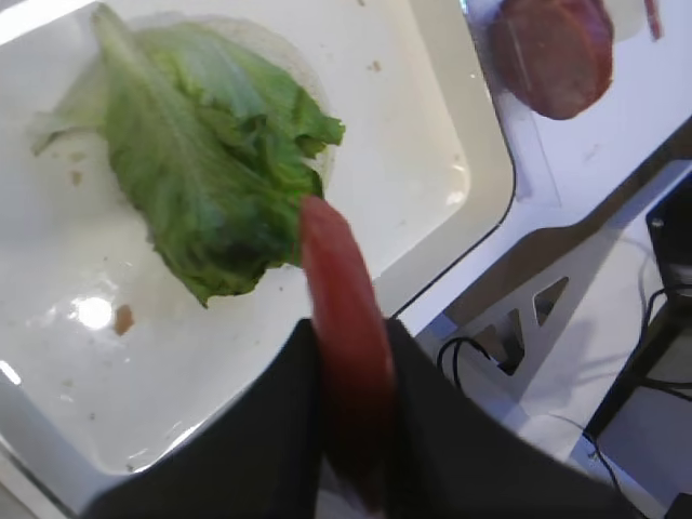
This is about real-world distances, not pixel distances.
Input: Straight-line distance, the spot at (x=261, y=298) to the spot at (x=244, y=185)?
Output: That's roughly 7.0 cm.
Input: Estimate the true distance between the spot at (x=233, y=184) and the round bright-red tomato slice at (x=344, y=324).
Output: Straight line: 10.9 cm.
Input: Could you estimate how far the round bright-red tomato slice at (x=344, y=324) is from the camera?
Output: Roughly 9.7 cm.
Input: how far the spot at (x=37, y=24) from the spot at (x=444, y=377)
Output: About 18.5 cm, straight-line.
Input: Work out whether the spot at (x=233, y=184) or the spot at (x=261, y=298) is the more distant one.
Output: The farther one is the spot at (x=261, y=298).
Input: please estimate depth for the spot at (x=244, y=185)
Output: 19.4 cm.
